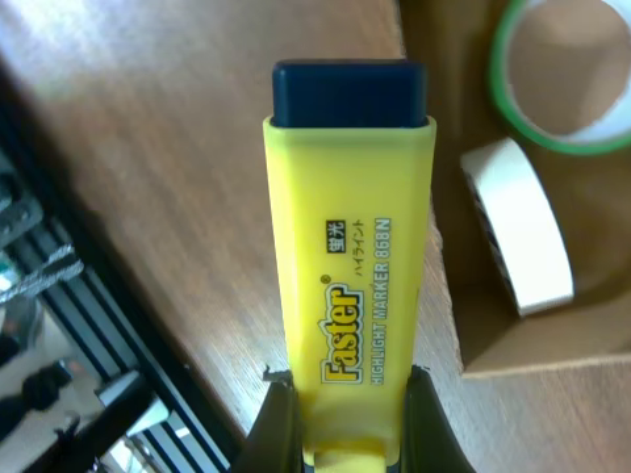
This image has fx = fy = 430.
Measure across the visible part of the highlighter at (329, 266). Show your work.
Actual size ≈ 2.4 cm
Endpoints: (278, 266), (421, 266)
Size in pixels = 421 - 278 = 143 px
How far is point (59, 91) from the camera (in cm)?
29.5
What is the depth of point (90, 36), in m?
0.282
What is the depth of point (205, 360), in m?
0.335
